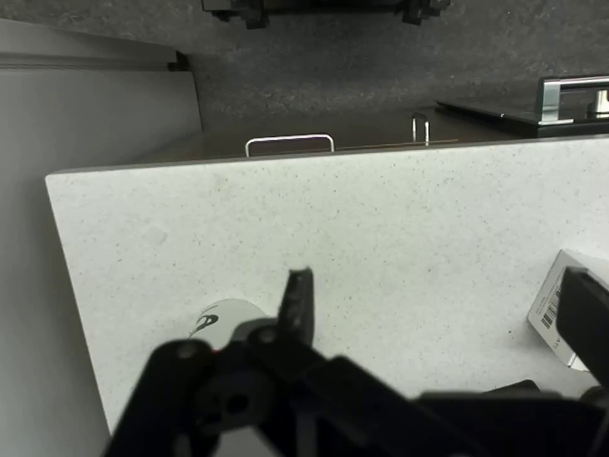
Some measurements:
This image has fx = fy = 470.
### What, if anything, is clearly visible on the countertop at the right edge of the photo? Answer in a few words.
A white box with a barcode

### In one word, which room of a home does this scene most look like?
Kitchen

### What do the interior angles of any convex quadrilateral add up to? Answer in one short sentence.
They add up to 360 degrees.

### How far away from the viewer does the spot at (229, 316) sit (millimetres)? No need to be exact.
465

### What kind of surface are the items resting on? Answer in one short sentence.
They are resting on a pale, speckled countertop.

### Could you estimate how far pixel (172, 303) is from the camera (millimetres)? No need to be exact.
505

